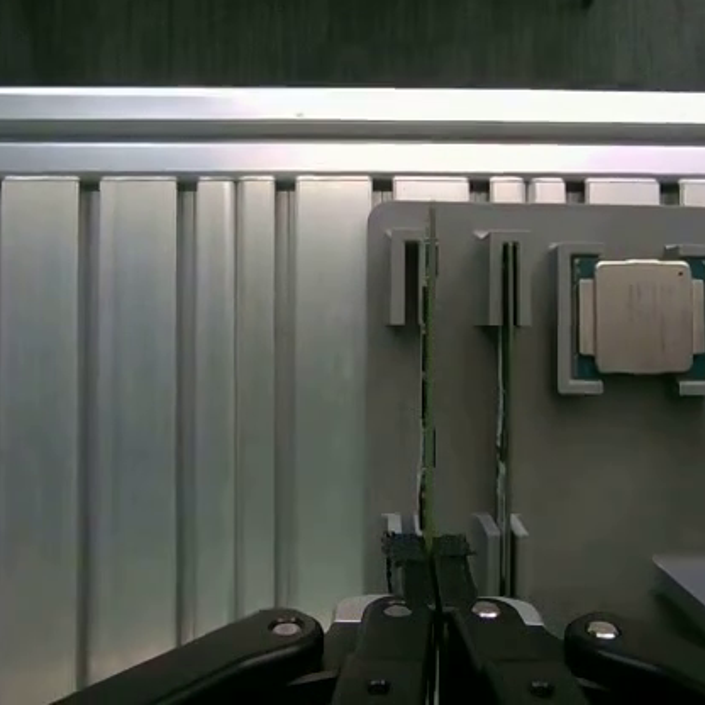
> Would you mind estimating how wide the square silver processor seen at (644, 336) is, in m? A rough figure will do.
Probably around 0.04 metres.
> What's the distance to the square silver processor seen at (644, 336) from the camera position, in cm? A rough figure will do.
I'd estimate 25 centimetres.
